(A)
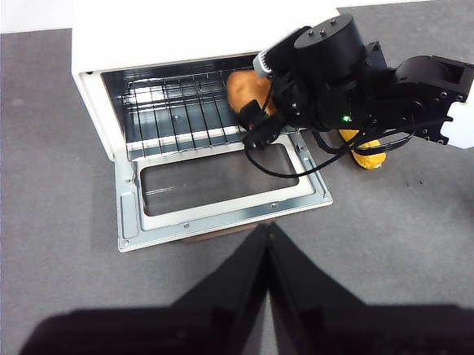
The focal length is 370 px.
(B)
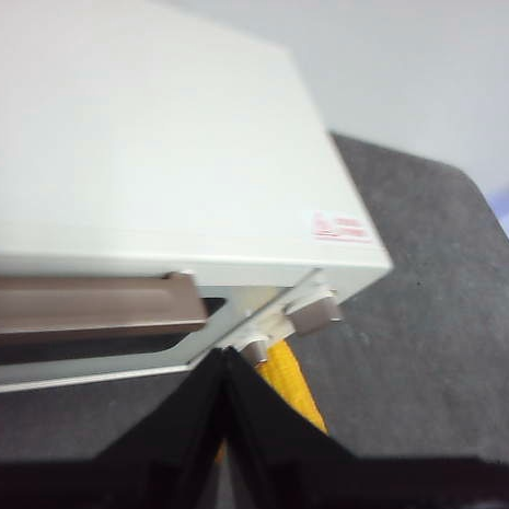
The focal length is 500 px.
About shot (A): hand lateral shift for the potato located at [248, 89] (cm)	left by 2.4
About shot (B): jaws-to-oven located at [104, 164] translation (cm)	left by 5.5, up by 3.4, forward by 12.4
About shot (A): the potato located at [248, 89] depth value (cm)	48.1
